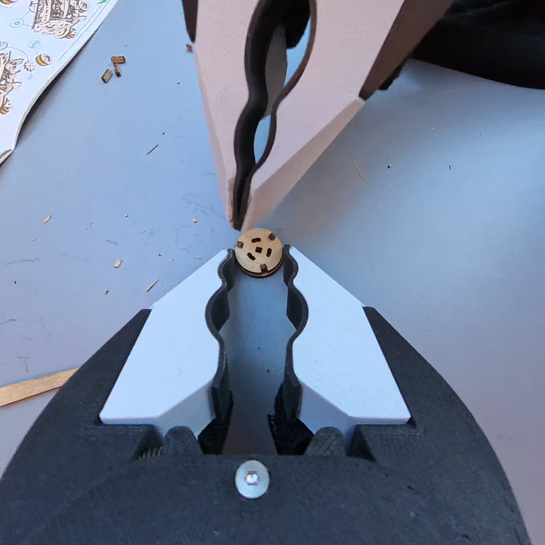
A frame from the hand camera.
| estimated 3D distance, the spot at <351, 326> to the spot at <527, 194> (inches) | 6 |
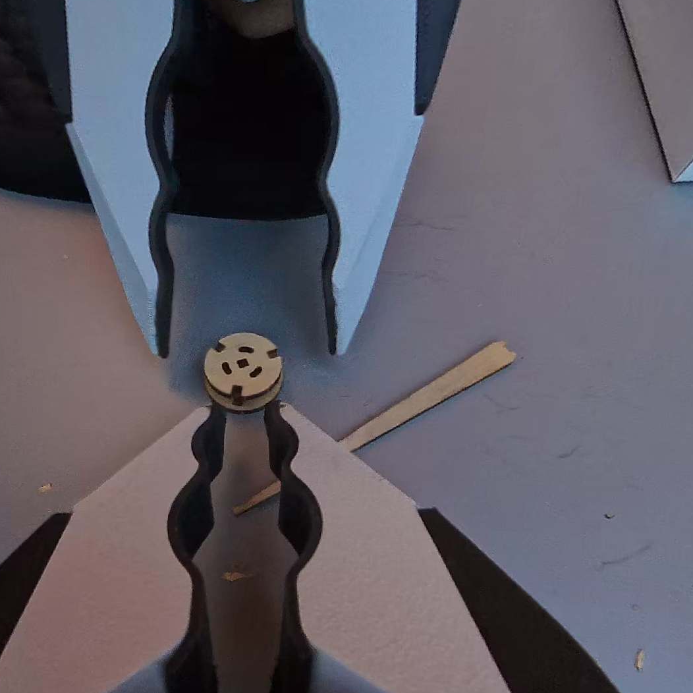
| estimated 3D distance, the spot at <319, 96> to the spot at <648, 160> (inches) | 5 |
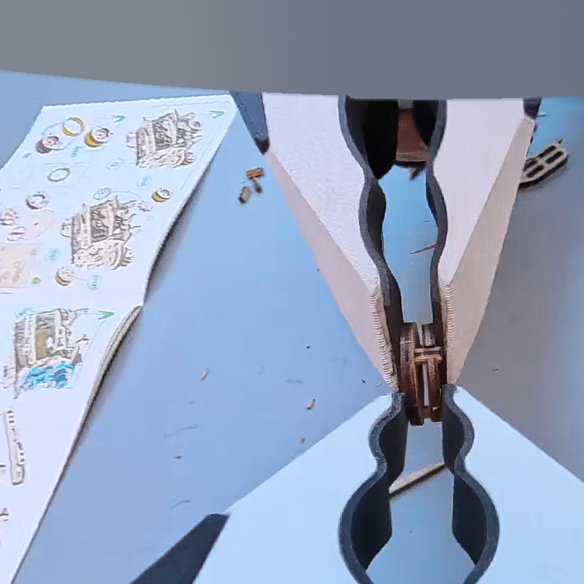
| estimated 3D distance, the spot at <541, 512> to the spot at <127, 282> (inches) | 11 |
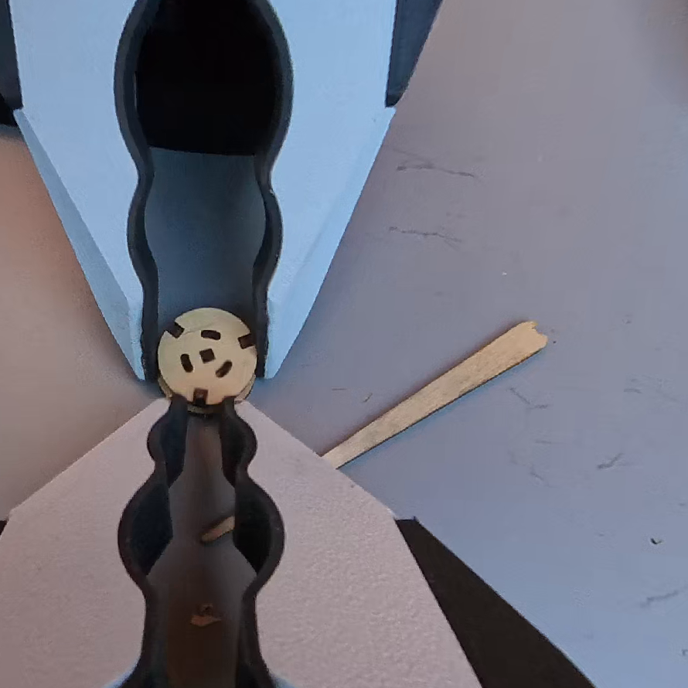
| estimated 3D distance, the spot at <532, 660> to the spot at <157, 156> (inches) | 6 |
